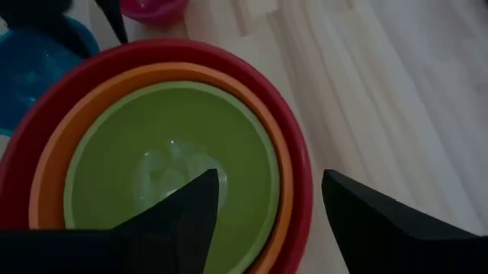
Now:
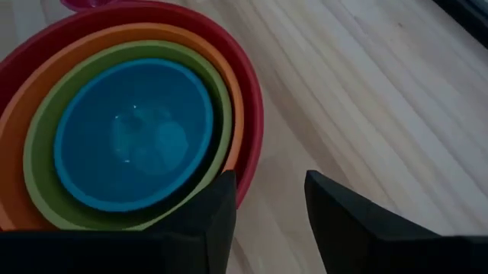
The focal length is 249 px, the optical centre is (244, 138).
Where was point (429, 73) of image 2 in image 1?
out of view
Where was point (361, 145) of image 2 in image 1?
hidden
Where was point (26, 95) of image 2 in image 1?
[67, 125]
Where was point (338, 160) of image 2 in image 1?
hidden
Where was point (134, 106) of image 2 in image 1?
[172, 142]
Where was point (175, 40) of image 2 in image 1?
[226, 91]
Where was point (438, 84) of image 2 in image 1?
out of view
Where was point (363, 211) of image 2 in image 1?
on the gripper
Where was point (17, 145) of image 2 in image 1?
[54, 177]
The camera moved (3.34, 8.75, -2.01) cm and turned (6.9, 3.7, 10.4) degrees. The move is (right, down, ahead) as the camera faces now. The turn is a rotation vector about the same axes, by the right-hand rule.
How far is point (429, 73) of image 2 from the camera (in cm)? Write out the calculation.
Match in image 1: out of view, so can't triangulate
Estimated depth ~ 31.4 cm
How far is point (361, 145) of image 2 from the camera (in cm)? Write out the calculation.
Match in image 1: hidden, so can't triangulate
Estimated depth ~ 28.9 cm
